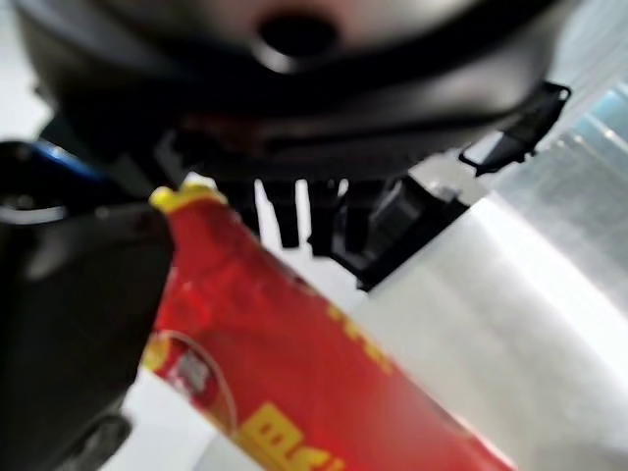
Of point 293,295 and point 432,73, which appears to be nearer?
point 432,73

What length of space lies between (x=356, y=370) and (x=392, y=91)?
0.293ft

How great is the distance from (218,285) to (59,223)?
0.052m

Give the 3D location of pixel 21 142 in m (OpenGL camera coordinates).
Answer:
(-0.066, 0.023, -0.067)

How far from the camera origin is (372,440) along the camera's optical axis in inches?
3.86

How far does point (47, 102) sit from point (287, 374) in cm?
9.9

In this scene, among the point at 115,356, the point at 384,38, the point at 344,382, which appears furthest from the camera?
the point at 344,382

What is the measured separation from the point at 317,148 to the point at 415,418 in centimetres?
9.8

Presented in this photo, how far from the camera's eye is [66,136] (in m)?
0.074

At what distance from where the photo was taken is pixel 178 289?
0.103 meters

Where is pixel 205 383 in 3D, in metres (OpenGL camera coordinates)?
(-0.037, -0.047, -0.101)

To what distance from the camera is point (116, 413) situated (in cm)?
7.4

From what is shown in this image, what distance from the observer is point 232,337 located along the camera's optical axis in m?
0.101

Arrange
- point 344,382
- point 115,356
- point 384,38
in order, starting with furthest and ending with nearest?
1. point 344,382
2. point 115,356
3. point 384,38

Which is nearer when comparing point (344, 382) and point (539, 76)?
point (539, 76)

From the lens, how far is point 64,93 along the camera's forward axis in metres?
0.068

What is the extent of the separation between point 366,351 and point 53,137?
11.6 centimetres

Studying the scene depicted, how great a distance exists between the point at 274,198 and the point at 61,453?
115 mm

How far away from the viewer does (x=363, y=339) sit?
0.382 feet

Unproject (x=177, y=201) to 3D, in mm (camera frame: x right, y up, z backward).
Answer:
(-52, 17, -113)

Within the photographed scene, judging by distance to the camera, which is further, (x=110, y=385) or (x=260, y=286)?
(x=260, y=286)

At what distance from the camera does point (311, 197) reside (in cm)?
15.4

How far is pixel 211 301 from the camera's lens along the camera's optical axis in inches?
4.03
